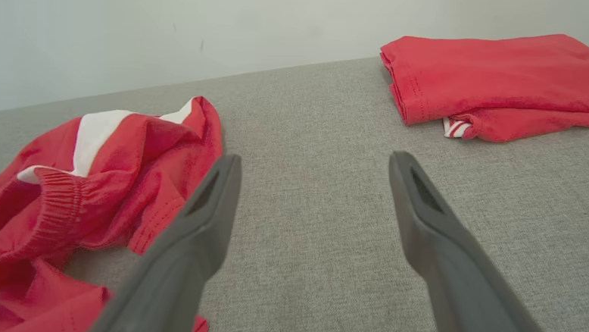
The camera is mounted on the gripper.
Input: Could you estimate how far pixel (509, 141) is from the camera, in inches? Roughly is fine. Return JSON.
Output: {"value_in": 10}
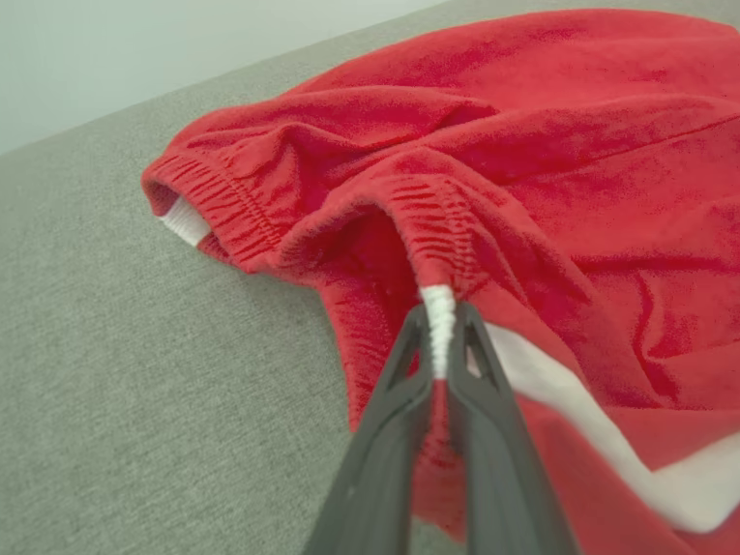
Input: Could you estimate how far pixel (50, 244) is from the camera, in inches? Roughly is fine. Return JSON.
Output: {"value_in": 10}
